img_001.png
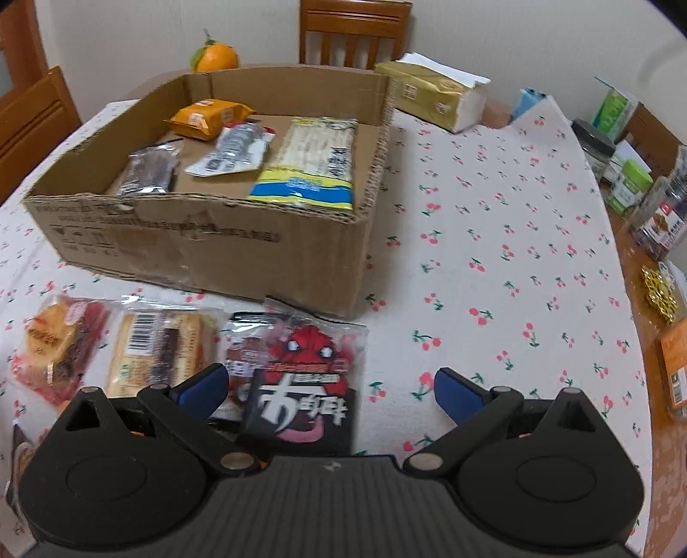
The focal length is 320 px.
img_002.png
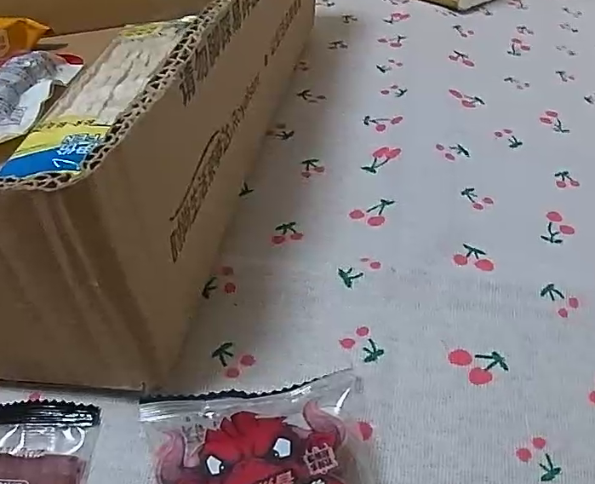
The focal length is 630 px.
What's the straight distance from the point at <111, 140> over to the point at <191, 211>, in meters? 0.049 metres.
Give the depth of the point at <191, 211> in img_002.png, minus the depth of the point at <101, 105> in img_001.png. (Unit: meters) -1.024 metres.
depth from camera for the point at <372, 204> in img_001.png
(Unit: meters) 0.130 metres.
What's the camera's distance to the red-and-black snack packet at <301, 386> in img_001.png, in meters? 0.143 metres.
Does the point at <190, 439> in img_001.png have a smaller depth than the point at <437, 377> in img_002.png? Yes.
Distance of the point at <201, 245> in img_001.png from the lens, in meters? 0.150 metres.
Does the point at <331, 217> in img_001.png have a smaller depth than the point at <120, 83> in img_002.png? Yes.
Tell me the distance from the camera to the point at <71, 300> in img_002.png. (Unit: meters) 0.143 metres.
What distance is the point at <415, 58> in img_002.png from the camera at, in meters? 0.315 metres.
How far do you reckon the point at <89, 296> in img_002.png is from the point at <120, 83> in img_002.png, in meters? 0.138 metres.
